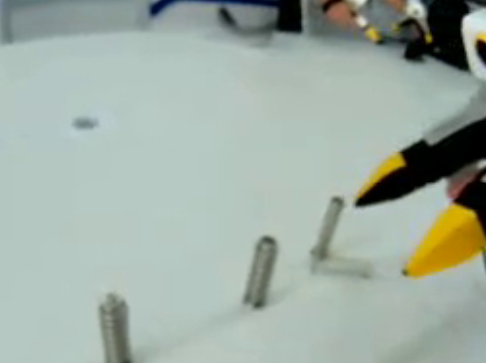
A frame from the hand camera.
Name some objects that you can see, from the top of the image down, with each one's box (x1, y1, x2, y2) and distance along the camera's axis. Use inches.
- metal spring: [311, 196, 344, 266]; 12.7 in
- metal spring: [243, 237, 278, 309]; 10.6 in

